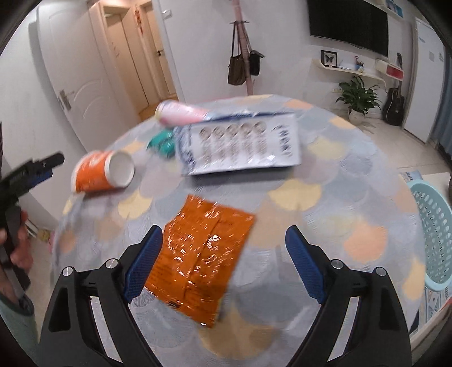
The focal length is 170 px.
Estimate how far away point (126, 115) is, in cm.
177.7
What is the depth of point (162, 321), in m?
0.11
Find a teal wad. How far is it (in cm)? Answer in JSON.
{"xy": [161, 144], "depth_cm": 23.7}
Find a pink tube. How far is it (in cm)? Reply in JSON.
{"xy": [180, 113], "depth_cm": 24.1}
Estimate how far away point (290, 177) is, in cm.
18.4
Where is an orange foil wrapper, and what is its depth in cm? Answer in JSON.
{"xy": [200, 257], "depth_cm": 13.8}
